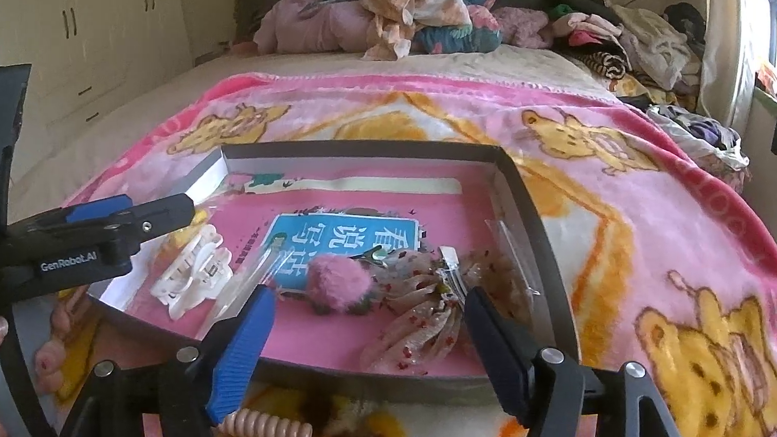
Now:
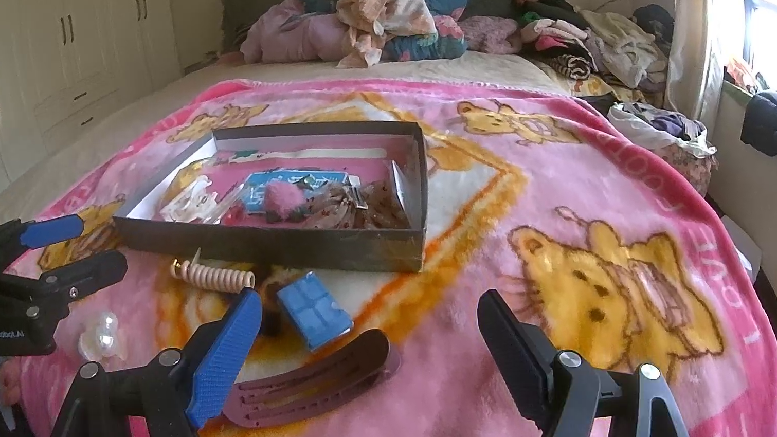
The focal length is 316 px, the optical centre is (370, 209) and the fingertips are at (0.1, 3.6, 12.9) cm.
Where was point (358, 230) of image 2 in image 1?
[487, 375]
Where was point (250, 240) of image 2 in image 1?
[308, 376]
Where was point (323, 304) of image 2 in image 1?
out of view
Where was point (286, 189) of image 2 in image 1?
[346, 272]
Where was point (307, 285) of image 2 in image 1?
out of view
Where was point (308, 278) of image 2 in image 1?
out of view
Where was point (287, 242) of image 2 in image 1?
[366, 381]
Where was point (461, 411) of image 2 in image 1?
out of view
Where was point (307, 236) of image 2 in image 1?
[403, 381]
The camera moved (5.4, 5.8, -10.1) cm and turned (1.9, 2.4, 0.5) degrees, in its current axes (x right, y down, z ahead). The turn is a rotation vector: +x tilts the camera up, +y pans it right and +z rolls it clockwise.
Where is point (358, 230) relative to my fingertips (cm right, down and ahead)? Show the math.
In image 1: (487, 375)
Lens distortion: too large to triangulate
Estimated depth: about 20.9 cm
Right of the camera = (x - centre x) * depth / focal length = (358 - 370) * 20.9 / 316 = -0.8 cm
Down from the camera = (y - centre y) * depth / focal length = (230 - 209) * 20.9 / 316 = 1.4 cm
Offset = (right, down, depth) - fingertips = (-0.8, 1.4, 20.9) - (0.1, 3.6, 12.9) = (-0.9, -2.2, 8.0) cm
Between the fingers? no
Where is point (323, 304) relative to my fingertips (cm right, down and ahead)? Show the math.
In image 1: out of view, so can't triangulate
Estimated depth: about 18.3 cm
Right of the camera: about -2.8 cm
Down from the camera: about 5.7 cm
Offset = (right, down, depth) - fingertips = (-2.8, 5.7, 18.3) - (0.1, 3.6, 12.9) = (-2.9, 2.1, 5.4) cm
Between the fingers? no
